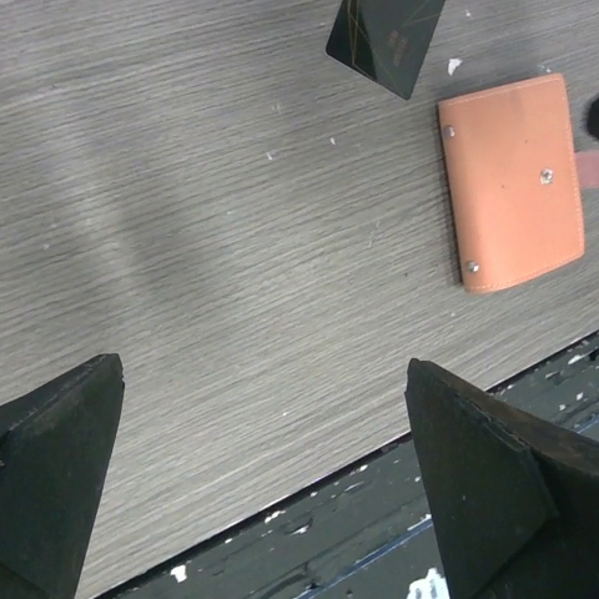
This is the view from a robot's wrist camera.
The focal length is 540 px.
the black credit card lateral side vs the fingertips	right
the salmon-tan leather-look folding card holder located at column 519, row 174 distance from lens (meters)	0.286
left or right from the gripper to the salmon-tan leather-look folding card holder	right
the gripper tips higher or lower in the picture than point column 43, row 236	lower
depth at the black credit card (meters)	0.266
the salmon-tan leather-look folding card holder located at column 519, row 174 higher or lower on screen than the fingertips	higher
